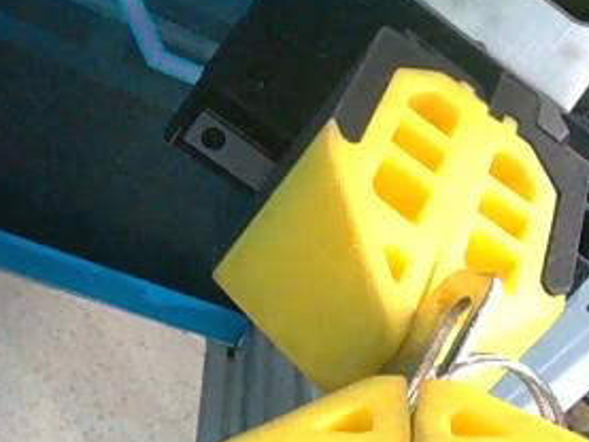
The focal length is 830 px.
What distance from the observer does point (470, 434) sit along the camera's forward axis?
8.1cm

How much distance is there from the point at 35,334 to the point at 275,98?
0.559 metres

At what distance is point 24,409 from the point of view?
64.0 centimetres

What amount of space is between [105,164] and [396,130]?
64.8 centimetres

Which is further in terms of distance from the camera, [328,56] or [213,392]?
[213,392]

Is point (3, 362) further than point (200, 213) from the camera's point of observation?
No

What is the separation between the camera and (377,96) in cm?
14.0

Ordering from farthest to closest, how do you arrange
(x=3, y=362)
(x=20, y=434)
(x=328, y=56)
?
(x=3, y=362), (x=20, y=434), (x=328, y=56)

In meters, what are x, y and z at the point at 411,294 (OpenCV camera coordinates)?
(0.017, 0.010, 0.118)

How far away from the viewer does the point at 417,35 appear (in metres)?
0.170

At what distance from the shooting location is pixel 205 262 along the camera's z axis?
0.820 meters

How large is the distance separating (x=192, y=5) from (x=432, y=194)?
1.915 ft

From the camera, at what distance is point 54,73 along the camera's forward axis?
71.2 centimetres

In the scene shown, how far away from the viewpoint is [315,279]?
12.6cm

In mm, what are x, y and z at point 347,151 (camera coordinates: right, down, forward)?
(8, -11, 128)

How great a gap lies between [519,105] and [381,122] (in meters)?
0.041

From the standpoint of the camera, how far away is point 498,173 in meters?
0.152
